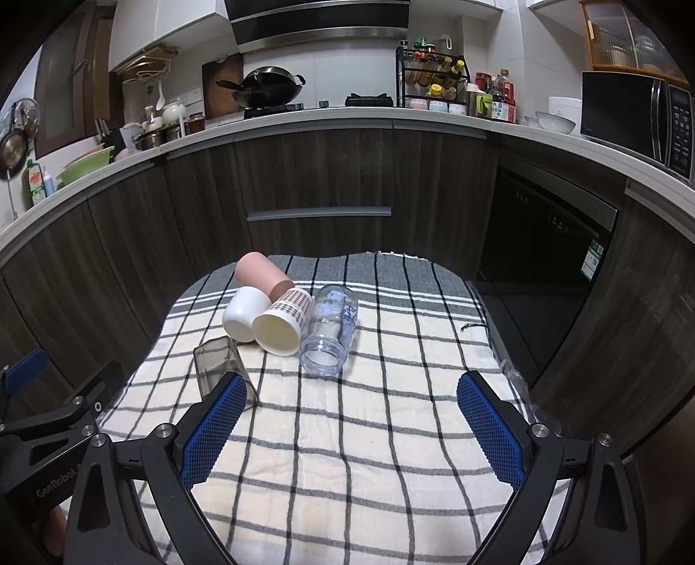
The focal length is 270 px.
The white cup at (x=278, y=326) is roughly 5.8 cm across.
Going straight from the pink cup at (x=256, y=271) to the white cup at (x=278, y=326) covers 14.1 cm.
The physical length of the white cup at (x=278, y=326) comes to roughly 9.7 cm.
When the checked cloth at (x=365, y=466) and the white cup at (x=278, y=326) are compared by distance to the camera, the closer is the checked cloth.
